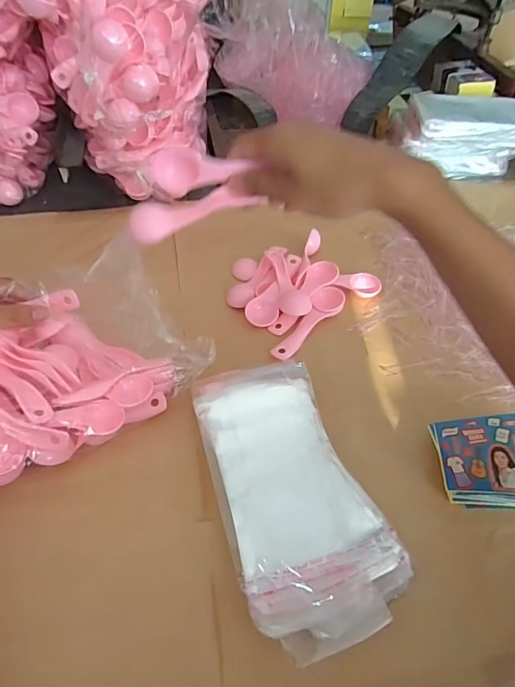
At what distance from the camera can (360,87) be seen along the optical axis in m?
0.70

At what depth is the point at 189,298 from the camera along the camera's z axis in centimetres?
49.7

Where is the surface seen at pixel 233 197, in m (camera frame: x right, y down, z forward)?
(-0.019, -0.116, 0.342)

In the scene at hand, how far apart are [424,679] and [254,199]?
0.36 m

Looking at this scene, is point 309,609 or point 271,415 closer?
point 309,609

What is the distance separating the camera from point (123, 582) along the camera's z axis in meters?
0.33

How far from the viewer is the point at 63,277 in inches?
14.83

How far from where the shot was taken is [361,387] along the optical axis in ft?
1.40

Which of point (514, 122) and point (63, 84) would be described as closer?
point (63, 84)

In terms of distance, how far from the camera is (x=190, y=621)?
30.5cm

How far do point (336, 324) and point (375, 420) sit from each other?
0.12 m

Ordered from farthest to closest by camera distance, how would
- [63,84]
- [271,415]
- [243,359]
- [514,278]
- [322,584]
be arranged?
[63,84]
[243,359]
[271,415]
[322,584]
[514,278]

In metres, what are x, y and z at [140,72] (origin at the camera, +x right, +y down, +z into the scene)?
(-0.133, -0.306, 0.489)

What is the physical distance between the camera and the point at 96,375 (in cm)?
41.9

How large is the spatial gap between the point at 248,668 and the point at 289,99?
2.219 ft

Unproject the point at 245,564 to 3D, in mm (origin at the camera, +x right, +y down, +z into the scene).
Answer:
(-8, 151, 296)

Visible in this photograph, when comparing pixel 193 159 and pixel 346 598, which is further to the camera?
pixel 193 159

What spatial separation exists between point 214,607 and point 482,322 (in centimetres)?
26.7

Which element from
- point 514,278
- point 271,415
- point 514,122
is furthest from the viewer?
point 514,122

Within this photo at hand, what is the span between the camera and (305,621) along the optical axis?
0.27m

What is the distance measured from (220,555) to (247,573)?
0.130ft

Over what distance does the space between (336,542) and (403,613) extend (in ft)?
0.22

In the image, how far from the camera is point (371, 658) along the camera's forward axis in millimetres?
289
